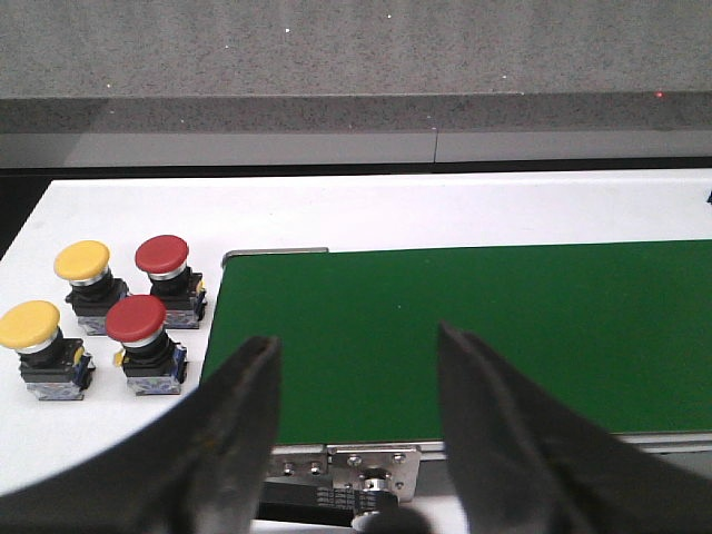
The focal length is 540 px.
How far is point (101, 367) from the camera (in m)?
0.42
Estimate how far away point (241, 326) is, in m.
0.36
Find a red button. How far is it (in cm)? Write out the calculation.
Position in the image: (137, 316)
Opposite edges: (106, 318), (165, 318)
Size in pixels = 165 − 106 = 59 px
Actual size ≈ 3.7 cm
Distance = focal length × actual size / size in pixels = 540 × 3.7 / 59 = 33.9 cm
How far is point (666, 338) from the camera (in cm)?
34.1
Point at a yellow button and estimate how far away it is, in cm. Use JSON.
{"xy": [30, 323], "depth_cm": 35.5}
